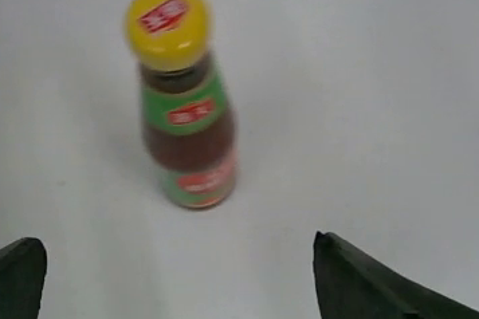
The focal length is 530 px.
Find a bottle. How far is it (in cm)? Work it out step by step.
Pixel: (187, 114)
Endpoints: (141, 103), (223, 89)
Apparent size = sqrt((223 - 141)^2 + (103 - 89)^2) = 83 px
Real size ≈ 3.8 cm
Depth = focal length * real size / apparent size = 530 * 3.8 / 83 = 24.3 cm
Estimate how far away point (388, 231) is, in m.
0.355
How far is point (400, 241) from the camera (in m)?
0.352
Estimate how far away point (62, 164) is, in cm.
38.6
